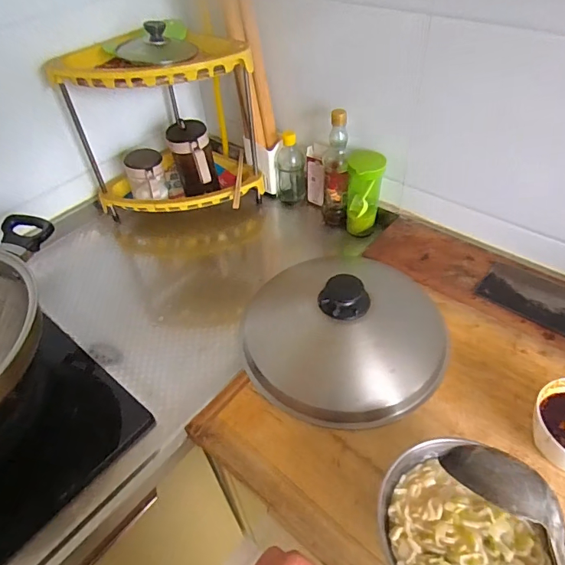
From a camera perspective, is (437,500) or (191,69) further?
(191,69)

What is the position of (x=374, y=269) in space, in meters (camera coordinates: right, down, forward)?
(0.165, -0.023, 0.773)

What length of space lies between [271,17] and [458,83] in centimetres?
38.8

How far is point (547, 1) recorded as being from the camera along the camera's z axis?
2.022 feet

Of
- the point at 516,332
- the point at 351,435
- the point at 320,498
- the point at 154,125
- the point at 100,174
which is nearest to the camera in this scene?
the point at 320,498

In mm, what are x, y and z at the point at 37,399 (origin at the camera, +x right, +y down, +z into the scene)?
(-400, 191, 709)

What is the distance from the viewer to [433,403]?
0.619 meters

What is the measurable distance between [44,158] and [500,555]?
1318mm

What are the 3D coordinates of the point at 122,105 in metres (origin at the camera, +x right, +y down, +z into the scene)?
(-0.352, -0.391, 0.956)

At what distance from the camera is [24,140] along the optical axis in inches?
44.71

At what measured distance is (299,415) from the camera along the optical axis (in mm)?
614

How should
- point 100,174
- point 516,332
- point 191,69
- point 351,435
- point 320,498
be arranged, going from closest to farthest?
point 320,498 → point 351,435 → point 516,332 → point 191,69 → point 100,174

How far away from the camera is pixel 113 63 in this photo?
0.847 metres

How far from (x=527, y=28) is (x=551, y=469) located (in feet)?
2.037

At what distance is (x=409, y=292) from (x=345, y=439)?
0.834 feet

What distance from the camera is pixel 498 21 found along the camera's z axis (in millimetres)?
661

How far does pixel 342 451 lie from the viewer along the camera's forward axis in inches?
22.64

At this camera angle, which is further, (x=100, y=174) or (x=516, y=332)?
(x=100, y=174)

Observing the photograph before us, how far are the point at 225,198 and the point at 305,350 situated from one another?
467 mm

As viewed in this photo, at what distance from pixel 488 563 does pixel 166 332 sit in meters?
0.567

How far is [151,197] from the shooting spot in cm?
94.9

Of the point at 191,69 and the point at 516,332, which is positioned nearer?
the point at 516,332

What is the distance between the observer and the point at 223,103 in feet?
3.412
